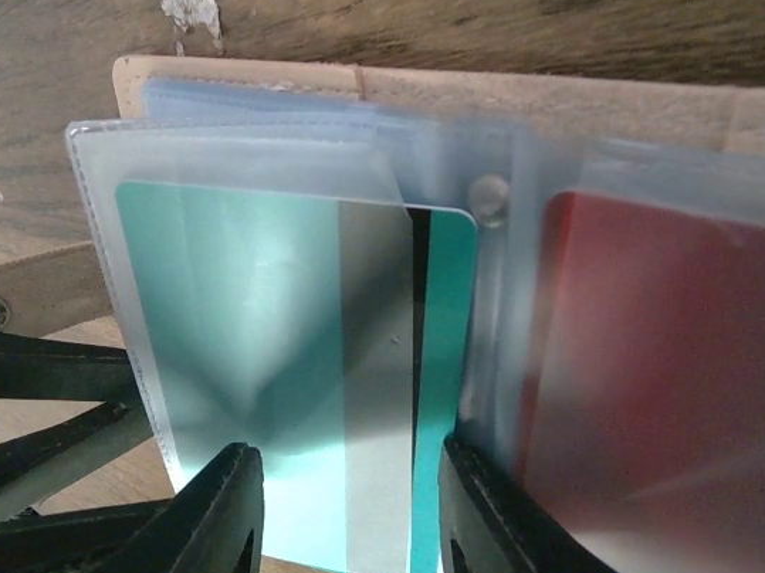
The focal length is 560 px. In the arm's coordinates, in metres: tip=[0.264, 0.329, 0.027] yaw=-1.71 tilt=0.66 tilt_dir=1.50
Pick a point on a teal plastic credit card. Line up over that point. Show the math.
Teal plastic credit card: at (274, 362)
Spot straight below the gripper: (361, 466)
Error right in the picture: about -0.014 m
Error up in the picture: about 0.019 m
Picture right, in the arm's axes = (cos(yaw), sin(yaw)) = (cos(-1.71), sin(-1.71)) = (-0.139, -0.990)
Picture up, in the arm's axes = (-sin(yaw), cos(yaw)) = (0.990, -0.139)
Move = error right * picture right + error up * picture up = -0.014 * (-0.139, -0.990) + 0.019 * (0.990, -0.139) = (0.021, 0.011) m
Target = tip + move = (0.264, 0.329) + (0.021, 0.011) = (0.285, 0.340) m
Distance to move = sqrt(0.021^2 + 0.011^2) = 0.024 m
Lined up already (within 0.02 m)? 0.024 >= 0.02, so no
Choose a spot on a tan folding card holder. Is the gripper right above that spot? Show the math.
Tan folding card holder: at (530, 85)
Spot straight below the gripper: (361, 466)
Error right in the picture: about 0.017 m
Error up in the picture: about 0.065 m
Picture right, in the arm's axes = (cos(yaw), sin(yaw)) = (cos(-1.71), sin(-1.71)) = (-0.139, -0.990)
Picture up, in the arm's axes = (-sin(yaw), cos(yaw)) = (0.990, -0.139)
Move = error right * picture right + error up * picture up = 0.017 * (-0.139, -0.990) + 0.065 * (0.990, -0.139) = (0.062, -0.026) m
Target = tip + move = (0.264, 0.329) + (0.062, -0.026) = (0.326, 0.303) m
Distance to move = sqrt(0.062^2 + (-0.026)^2) = 0.067 m
Lined up (within 0.02 m)? 0.067 >= 0.02, so no
